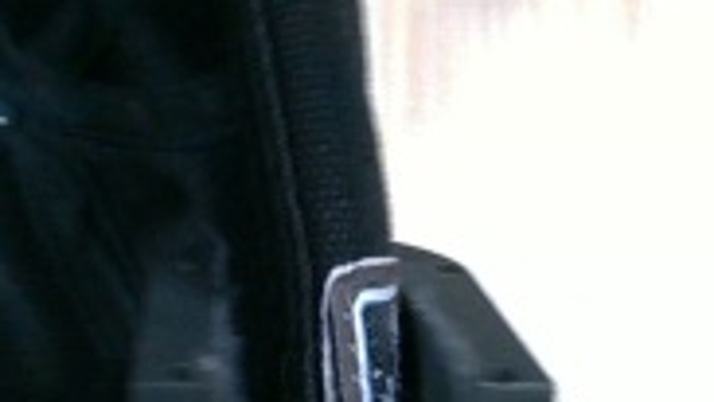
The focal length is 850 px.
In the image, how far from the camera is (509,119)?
0.195 meters

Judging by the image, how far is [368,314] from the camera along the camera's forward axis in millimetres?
81

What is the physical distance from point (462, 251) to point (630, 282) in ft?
0.114

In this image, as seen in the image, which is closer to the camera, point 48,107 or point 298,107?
point 298,107

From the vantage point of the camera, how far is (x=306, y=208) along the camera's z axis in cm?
8.2

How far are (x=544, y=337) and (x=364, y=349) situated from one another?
10.4cm

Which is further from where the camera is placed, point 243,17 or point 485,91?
point 485,91

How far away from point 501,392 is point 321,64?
0.128 ft

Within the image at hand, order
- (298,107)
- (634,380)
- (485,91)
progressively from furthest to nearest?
(485,91) > (634,380) > (298,107)

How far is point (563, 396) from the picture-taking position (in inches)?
6.79

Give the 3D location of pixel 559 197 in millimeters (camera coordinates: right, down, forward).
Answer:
(42, 0, 189)

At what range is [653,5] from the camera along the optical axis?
0.691ft

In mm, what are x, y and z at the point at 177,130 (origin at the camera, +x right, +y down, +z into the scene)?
(-38, -15, 178)

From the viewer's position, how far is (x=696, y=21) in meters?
0.210

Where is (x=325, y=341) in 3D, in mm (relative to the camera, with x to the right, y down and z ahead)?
(-3, 13, 80)

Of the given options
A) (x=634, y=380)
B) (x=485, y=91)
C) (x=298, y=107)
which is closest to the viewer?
(x=298, y=107)

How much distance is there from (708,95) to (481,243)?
63 mm

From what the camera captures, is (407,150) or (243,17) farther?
(407,150)

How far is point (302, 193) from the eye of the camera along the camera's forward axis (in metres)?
0.083

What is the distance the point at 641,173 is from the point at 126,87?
11.2cm

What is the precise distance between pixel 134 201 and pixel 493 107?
82mm

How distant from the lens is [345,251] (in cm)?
8.2

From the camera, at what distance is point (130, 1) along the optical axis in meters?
0.185
